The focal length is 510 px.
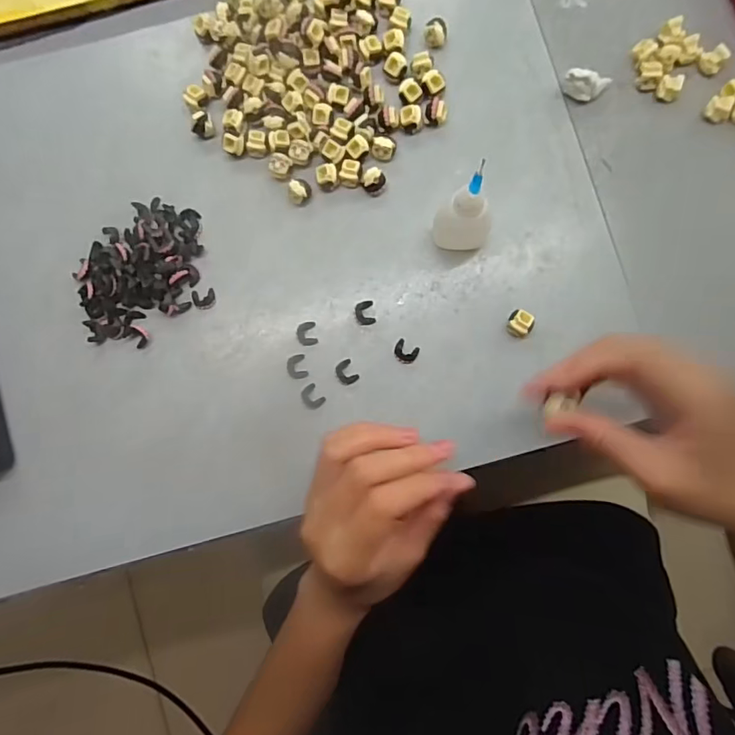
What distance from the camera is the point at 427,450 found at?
0.26 meters

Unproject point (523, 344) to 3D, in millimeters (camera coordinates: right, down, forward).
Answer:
(104, -15, 340)

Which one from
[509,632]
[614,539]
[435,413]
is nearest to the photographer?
[435,413]

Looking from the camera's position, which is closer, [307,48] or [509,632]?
[307,48]

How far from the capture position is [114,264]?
353 millimetres

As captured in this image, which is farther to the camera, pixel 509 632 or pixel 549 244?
pixel 509 632

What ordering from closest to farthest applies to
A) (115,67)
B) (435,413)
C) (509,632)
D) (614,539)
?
(435,413)
(115,67)
(614,539)
(509,632)

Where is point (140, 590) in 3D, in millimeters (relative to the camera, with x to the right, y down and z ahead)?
(-500, 491, 1127)

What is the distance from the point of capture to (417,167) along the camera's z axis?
356 millimetres

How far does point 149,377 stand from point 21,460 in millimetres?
106

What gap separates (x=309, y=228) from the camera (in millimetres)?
359

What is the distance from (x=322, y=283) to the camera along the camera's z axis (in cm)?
35.5

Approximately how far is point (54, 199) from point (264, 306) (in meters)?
0.17

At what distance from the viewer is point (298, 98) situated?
1.165 ft

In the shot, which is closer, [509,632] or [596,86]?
[596,86]

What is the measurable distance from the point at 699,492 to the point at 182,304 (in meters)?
0.33

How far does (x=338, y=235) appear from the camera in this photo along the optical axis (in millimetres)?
357

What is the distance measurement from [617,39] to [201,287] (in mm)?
337

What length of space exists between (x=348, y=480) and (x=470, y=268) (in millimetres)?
178

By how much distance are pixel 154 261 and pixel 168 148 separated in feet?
0.29

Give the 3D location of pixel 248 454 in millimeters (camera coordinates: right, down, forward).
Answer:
(-81, 59, 348)

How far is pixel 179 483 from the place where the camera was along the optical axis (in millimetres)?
351

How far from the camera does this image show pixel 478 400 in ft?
1.11
